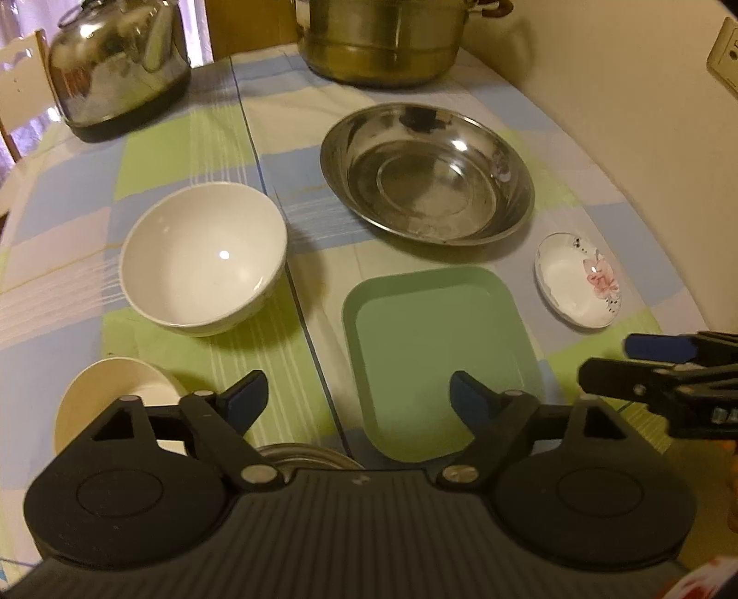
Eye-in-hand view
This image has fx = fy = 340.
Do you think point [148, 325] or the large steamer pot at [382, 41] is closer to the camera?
point [148, 325]
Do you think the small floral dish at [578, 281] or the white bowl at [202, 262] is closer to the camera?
white bowl
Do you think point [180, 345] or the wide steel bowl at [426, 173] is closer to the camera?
point [180, 345]
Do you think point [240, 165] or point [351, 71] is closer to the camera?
point [240, 165]
